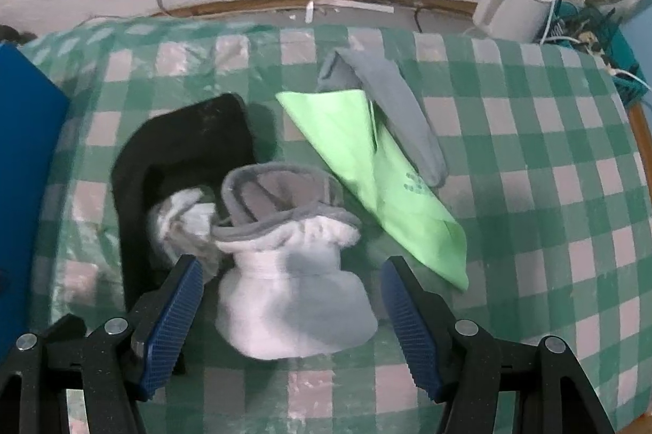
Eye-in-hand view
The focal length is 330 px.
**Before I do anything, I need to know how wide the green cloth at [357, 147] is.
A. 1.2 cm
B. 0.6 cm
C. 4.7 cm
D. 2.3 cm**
C.

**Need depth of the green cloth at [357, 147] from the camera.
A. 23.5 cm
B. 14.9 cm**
A.

